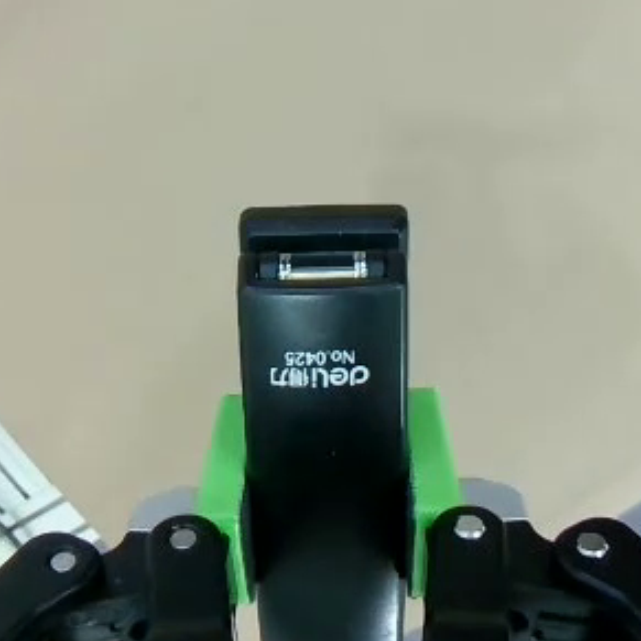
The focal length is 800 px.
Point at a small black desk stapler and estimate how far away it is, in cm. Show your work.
Pixel: (322, 404)
Endpoints: (246, 456), (411, 452)
Apparent size = sqrt((411 - 246)**2 + (456 - 452)**2) = 165 px
Real size ~ 2.6 cm
Depth = focal length * real size / apparent size = 800 * 2.6 / 165 = 12.6 cm
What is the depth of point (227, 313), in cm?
41.2
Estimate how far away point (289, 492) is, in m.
0.120
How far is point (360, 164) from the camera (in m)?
0.392
